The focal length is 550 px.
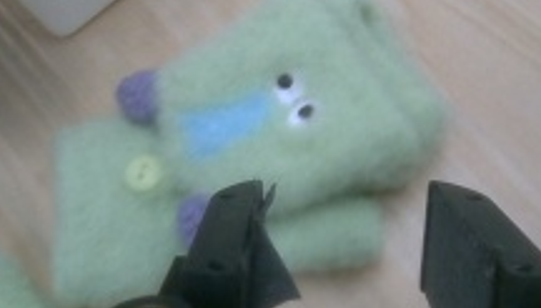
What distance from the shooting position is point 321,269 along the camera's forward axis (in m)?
0.15

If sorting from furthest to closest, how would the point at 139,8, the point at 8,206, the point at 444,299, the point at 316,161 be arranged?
the point at 139,8 → the point at 8,206 → the point at 316,161 → the point at 444,299

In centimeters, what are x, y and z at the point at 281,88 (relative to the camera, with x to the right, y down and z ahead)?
(0.3, -1.8, 15.5)

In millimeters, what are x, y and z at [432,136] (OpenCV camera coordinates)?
(46, -5, 154)

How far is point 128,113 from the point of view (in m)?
0.16

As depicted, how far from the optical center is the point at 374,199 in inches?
6.00

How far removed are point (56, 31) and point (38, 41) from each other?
14 mm

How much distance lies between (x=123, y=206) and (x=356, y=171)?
6.5 centimetres

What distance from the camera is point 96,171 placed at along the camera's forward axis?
0.16 metres

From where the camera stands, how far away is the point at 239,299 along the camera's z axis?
0.07m

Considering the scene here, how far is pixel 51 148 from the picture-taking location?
185 millimetres

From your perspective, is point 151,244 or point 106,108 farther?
point 106,108

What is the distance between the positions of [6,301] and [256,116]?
9.2 cm

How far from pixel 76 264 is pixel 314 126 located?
7.5 cm

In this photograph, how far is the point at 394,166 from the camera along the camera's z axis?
14.3 centimetres

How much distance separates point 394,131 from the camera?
0.14 m

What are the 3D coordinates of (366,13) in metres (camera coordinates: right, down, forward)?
(0.032, -0.046, 0.183)

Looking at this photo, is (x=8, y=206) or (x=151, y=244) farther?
(x=8, y=206)

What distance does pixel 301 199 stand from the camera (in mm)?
142

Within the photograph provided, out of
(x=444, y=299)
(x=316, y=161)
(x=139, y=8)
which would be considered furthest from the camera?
(x=139, y=8)

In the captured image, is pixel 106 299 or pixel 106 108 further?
pixel 106 108

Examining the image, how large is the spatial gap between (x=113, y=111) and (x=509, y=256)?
14.6 cm

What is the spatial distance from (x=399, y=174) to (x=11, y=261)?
12.1 cm
